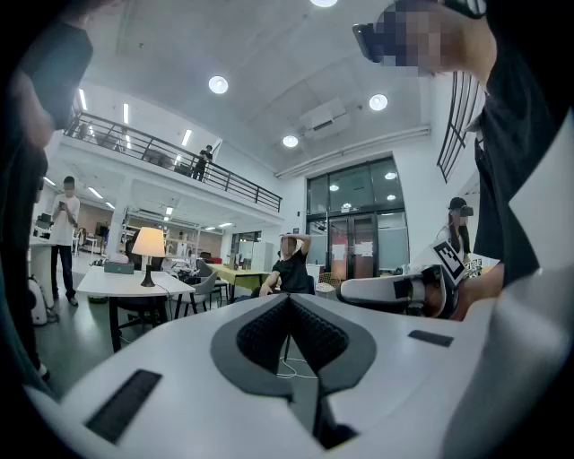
Checking: how far is the spot at <228, 131> from my camera right now in feet? A rough figure will do. Tell me briefly.
Answer:
13ft from the camera.
Please determine how far apart the spot at <163, 186> and the spot at <376, 237> are. Report lengths in feet. A rough figure will do. Tell me briefly.
Answer:
I'd say 19ft.
Is the spot at <163, 186> further away from the camera than the spot at <231, 205>? Yes or no?
Answer:
no
Next, the distance between the spot at <378, 199> and the spot at <247, 108>. Report lengths in feet. A rough figure will do. Tell me briefly.
Answer:
Just about 17ft.
Estimate the camera's range to the spot at <304, 112>. Report lengths in feet. A rough figure will do. Tell me briefly.
Answer:
The camera is 12ft from the spot at <304, 112>.
Depth estimate for the spot at <376, 237>, please. Report lengths in feet. A rough figure will do. Tell me briefly.
Answer:
Around 12ft.
does the camera sit more than 8ft from the spot at <247, 108>
Yes or no?
Answer:
yes
From this vantage point, how far off is the spot at <378, 199> in feet? A rough figure will do. Tell me briefly.
Answer:
Around 12ft.
